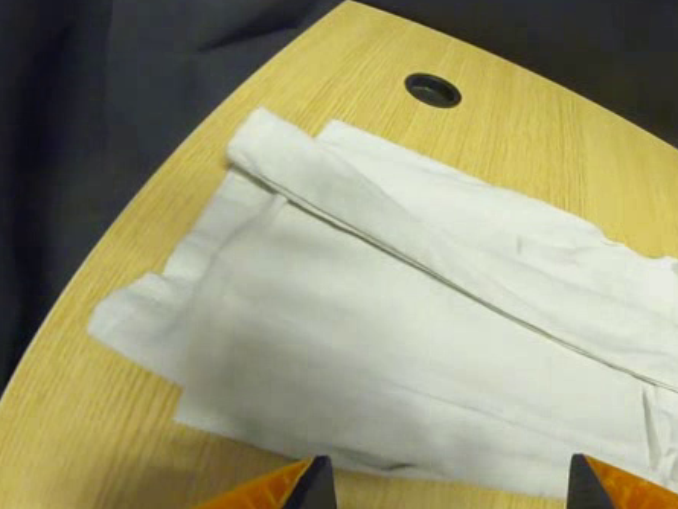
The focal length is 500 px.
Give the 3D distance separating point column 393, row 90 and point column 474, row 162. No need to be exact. 11 centimeters
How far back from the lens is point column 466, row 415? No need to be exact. 23 centimeters
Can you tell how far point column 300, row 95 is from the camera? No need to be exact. 37 centimeters
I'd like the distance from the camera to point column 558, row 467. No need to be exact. 22 centimeters
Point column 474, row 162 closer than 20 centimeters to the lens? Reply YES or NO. NO
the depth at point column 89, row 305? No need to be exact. 22 centimeters
